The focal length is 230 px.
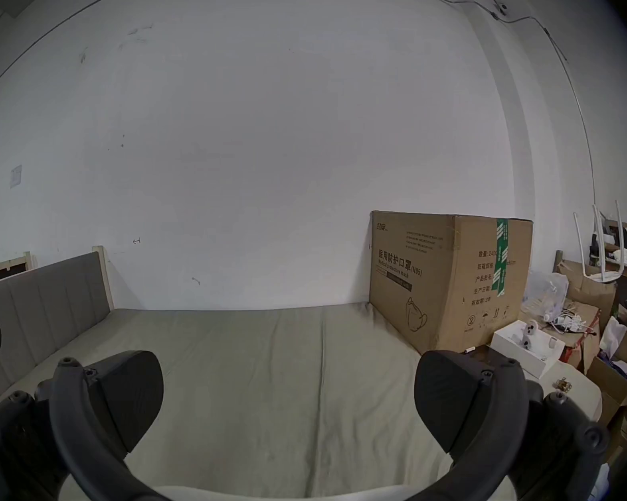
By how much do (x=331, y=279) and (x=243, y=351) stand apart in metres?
0.601

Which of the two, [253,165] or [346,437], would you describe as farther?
[253,165]

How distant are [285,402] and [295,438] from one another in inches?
4.83

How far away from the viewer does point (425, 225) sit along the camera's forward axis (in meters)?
0.733

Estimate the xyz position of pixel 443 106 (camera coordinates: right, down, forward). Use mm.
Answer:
(869, -916, 1129)

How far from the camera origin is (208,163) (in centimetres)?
97.1

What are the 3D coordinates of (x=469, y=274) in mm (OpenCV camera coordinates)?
(504, 77, 623)

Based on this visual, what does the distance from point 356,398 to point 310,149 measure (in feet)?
3.452

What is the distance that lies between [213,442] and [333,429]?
0.908 ft

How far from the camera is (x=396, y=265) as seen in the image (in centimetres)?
94.5

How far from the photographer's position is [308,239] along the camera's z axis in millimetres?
1128

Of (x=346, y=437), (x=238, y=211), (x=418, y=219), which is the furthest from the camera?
(x=238, y=211)

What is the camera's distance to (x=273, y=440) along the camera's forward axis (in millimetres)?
385

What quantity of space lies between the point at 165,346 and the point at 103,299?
2.028ft

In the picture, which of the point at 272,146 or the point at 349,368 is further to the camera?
the point at 272,146

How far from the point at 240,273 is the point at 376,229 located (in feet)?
2.389

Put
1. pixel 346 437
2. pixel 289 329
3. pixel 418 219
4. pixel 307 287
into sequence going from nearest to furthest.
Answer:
1. pixel 346 437
2. pixel 418 219
3. pixel 289 329
4. pixel 307 287

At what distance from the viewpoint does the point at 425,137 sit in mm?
1148

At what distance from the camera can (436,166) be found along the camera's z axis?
46.92 inches

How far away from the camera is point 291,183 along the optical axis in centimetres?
106.8

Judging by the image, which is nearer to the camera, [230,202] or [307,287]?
[230,202]

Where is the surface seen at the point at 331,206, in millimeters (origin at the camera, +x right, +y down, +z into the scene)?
(92, -221, 1123)

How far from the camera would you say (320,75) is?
99.0cm
